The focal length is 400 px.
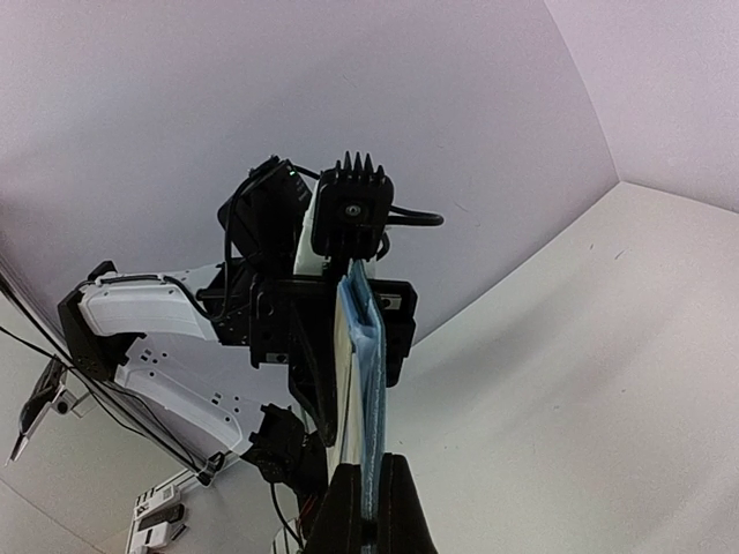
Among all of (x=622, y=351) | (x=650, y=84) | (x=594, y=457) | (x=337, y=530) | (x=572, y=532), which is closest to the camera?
(x=337, y=530)

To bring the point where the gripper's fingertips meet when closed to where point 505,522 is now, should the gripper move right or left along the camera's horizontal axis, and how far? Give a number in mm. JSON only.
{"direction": "right", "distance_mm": 157}

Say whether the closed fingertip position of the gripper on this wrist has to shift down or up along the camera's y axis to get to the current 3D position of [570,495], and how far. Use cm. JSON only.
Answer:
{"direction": "down", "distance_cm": 17.9}

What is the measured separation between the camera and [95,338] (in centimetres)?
38.7

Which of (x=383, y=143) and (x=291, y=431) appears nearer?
(x=291, y=431)

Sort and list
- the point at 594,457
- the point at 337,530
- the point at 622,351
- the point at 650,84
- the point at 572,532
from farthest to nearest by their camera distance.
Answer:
the point at 650,84 → the point at 622,351 → the point at 594,457 → the point at 572,532 → the point at 337,530

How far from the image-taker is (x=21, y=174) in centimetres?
46.7

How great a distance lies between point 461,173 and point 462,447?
1.414 feet

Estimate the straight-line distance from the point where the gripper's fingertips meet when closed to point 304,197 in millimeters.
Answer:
225

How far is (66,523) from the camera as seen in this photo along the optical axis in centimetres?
110.7

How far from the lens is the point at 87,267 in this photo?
1.788 ft

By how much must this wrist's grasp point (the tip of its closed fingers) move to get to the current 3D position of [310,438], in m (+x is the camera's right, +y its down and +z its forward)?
(-0.076, 0.186, 0.462)

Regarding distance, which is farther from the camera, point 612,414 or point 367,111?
point 367,111

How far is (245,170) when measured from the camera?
563 mm

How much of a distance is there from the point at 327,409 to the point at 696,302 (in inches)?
19.94

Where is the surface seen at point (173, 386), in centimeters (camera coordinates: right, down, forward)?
(-23.3, 13.4, 44.3)

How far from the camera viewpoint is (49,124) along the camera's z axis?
456 mm

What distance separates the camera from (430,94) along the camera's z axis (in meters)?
0.59

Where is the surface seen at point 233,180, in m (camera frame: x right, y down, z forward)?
(-0.191, -0.146, 0.564)

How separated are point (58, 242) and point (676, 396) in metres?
0.89

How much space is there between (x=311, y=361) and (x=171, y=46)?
53.4 cm

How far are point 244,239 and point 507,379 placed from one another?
1.344 feet

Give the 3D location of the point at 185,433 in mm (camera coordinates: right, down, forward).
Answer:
(-341, 301, 678)

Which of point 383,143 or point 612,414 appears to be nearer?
point 612,414

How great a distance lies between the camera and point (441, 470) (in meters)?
0.47

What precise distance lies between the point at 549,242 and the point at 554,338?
0.802 ft

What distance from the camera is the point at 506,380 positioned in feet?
1.71
